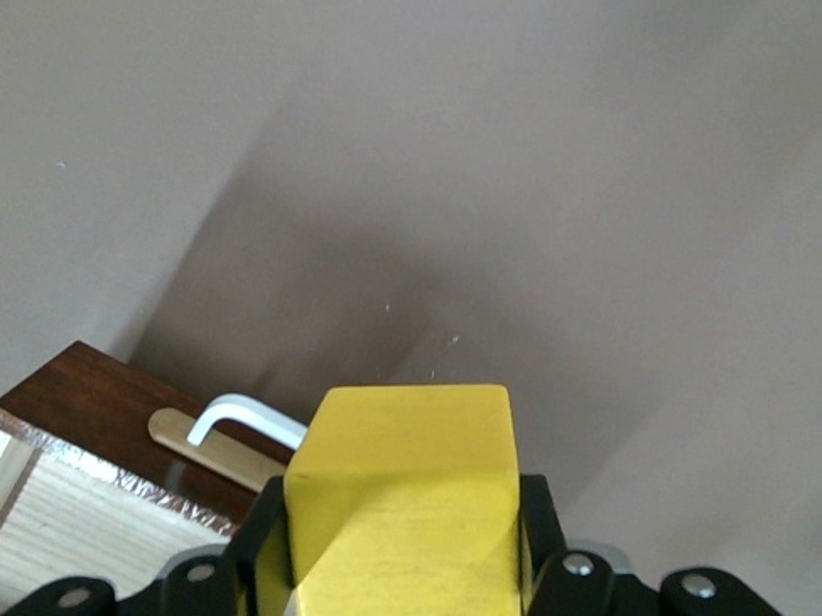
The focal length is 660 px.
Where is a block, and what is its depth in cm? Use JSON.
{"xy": [400, 513], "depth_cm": 13.8}
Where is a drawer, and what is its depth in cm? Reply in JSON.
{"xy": [58, 529], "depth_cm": 36.9}
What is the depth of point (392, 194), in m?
0.438
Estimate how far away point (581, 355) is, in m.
0.480
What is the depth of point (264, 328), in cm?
46.6
